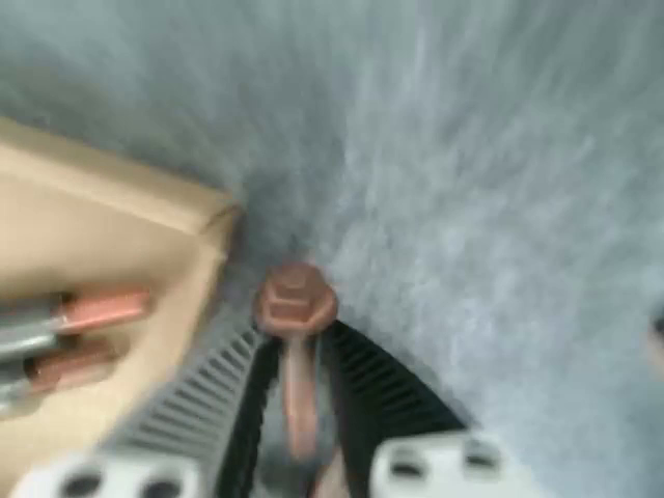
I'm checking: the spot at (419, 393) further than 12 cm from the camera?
no
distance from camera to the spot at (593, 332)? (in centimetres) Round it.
14 cm
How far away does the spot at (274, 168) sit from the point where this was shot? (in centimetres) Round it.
12 cm
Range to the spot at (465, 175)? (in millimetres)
118 mm
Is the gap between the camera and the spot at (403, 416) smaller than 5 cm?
no
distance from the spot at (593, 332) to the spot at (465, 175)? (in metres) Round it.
0.06 m
